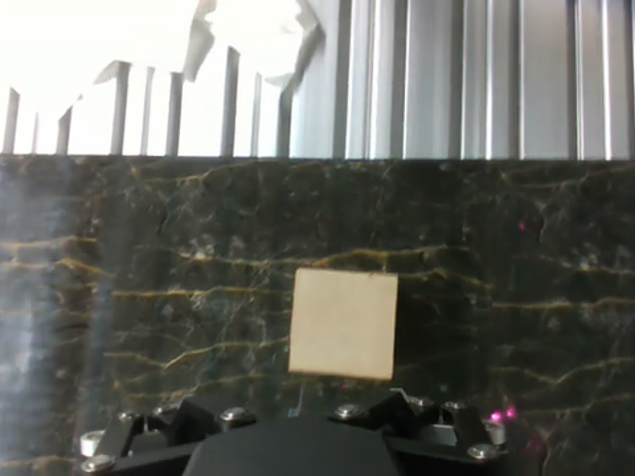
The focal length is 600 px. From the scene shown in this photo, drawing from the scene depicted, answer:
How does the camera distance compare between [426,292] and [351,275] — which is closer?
[351,275]

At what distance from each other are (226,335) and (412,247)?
0.140 metres

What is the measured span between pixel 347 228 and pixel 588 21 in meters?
0.225

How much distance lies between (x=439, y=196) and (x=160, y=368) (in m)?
0.225

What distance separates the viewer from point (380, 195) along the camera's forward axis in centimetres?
41.7

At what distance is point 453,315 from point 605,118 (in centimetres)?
17.3

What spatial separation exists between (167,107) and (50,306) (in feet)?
0.533

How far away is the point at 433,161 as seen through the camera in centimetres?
41.9

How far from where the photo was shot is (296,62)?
1.394ft

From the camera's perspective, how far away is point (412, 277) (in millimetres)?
409

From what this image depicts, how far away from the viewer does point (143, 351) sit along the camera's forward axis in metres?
0.409

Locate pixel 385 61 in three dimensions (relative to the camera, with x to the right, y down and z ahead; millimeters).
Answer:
(49, -127, 430)

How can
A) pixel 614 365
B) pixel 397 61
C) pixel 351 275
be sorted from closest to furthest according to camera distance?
1. pixel 351 275
2. pixel 614 365
3. pixel 397 61

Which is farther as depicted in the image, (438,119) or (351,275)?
(438,119)

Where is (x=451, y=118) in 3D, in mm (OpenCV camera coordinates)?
(94, -84, 423)

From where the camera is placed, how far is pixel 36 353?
411mm

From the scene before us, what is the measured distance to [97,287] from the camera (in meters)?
0.416

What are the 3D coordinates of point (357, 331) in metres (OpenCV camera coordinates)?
(0.023, 0.054, 0.347)

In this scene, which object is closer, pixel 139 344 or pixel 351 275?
pixel 351 275

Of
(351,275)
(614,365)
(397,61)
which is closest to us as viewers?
(351,275)

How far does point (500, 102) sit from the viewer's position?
1.388 feet

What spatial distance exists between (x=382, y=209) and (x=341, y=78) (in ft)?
0.328

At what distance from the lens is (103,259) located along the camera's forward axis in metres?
0.418
